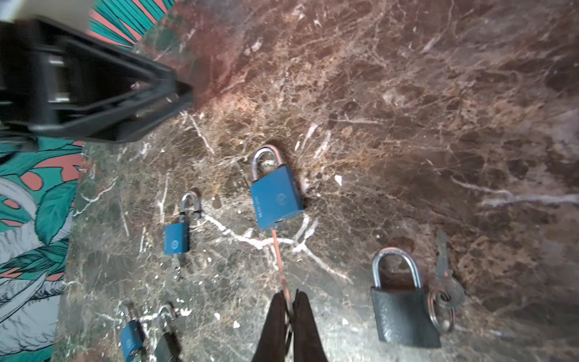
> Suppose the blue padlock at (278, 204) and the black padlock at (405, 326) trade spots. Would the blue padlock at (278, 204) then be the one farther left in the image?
no
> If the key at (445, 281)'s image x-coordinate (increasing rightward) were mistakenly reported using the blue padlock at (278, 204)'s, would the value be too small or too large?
too small
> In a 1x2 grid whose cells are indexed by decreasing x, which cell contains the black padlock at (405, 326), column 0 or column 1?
column 0
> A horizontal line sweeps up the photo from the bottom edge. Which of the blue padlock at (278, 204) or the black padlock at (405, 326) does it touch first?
the black padlock
